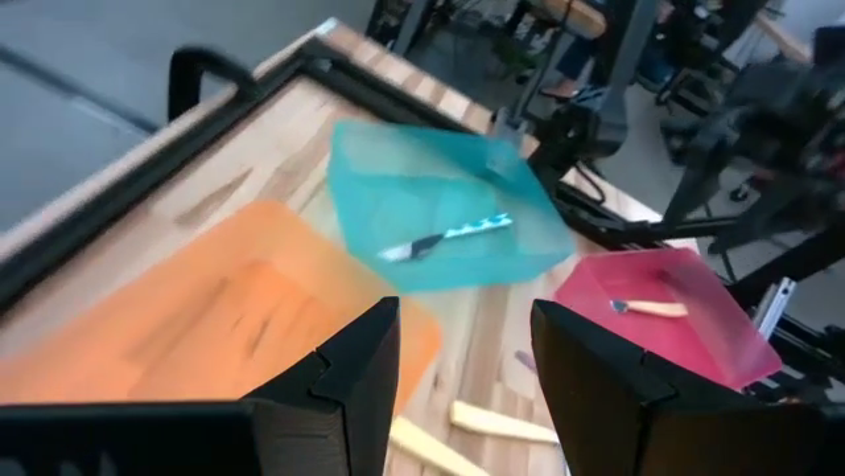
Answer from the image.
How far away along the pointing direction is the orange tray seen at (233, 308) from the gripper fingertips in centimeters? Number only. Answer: 20.7
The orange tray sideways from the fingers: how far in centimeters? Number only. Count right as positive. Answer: -16.7
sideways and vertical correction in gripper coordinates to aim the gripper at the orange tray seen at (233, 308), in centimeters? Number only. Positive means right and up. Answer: -16.7, -11.2
